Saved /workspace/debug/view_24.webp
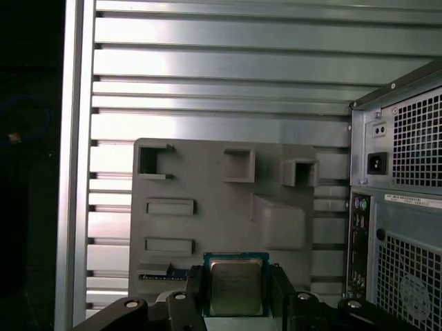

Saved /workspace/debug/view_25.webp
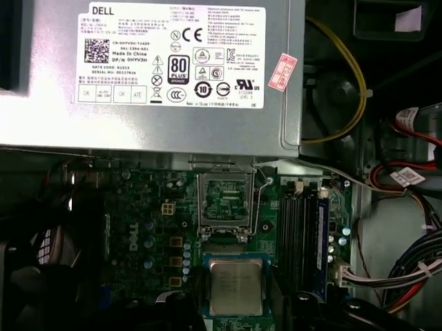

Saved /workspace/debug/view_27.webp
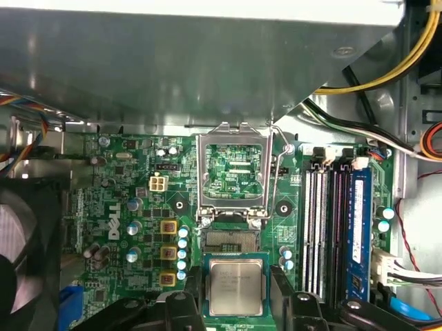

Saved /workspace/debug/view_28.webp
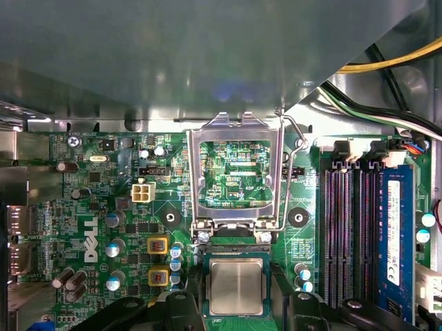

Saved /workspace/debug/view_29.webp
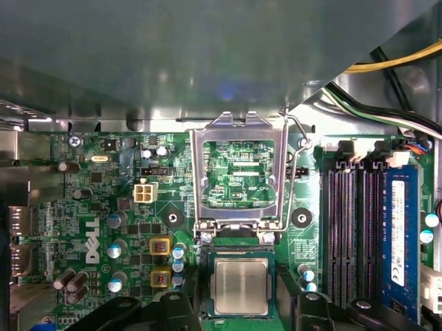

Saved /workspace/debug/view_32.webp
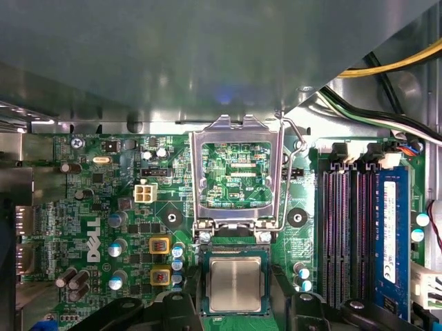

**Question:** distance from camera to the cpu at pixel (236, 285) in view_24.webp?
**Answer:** 14.9 centimetres

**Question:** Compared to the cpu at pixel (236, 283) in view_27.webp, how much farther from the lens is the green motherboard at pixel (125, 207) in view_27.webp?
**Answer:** 4.5 centimetres

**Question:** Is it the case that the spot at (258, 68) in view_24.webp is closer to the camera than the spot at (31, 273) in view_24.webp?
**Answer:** yes

